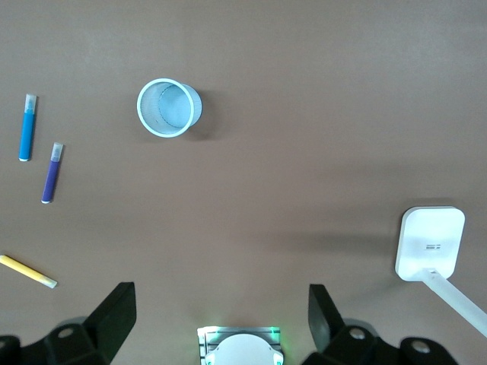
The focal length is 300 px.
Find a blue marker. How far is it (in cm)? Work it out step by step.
Location: (29, 112)
Opposite edges: (24, 161), (31, 94)
Size in pixels = √((31 − 24)² + (161 − 94)²) = 67 px
Physical size ≈ 13.2 cm
Distance from the camera = focal length × physical size ÷ size in pixels = 300 × 13.2 ÷ 67 = 59.1 cm
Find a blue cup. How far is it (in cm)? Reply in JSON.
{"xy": [170, 106], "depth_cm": 55.1}
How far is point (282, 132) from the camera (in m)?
0.567
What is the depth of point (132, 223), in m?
0.628
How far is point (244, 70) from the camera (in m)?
0.535
